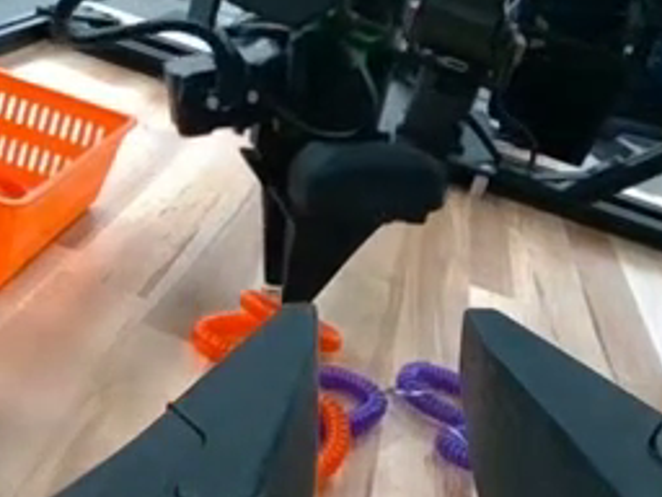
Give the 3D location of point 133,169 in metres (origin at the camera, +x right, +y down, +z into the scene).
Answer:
(-0.135, -0.054, 0.570)

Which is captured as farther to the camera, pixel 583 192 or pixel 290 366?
pixel 583 192

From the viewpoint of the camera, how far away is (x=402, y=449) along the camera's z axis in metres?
0.384

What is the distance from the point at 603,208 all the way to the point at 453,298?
0.271 metres

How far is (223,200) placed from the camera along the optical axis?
0.569 metres

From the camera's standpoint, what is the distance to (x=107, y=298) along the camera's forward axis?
421 millimetres

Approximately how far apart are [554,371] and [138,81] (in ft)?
2.315

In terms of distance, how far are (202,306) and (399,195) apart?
5.33 inches

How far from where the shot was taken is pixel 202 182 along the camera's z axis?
1.922ft

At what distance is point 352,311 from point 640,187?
41.6cm

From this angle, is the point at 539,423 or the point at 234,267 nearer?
the point at 539,423

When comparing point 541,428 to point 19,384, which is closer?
point 541,428

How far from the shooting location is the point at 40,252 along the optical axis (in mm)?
443

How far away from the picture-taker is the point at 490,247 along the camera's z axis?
2.092ft

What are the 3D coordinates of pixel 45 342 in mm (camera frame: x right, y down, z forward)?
(-128, 42, 377)

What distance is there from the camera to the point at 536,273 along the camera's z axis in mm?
616

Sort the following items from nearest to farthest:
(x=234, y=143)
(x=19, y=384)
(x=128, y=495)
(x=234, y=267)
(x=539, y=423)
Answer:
1. (x=128, y=495)
2. (x=539, y=423)
3. (x=19, y=384)
4. (x=234, y=267)
5. (x=234, y=143)

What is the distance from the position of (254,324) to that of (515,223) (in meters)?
0.340

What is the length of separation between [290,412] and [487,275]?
0.522 m

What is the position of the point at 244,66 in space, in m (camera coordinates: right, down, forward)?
(-0.039, -0.083, 0.376)

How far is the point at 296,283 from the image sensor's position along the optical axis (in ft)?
1.402

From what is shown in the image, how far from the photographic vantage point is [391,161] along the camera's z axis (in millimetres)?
361

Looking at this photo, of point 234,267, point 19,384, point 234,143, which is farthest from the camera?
point 234,143
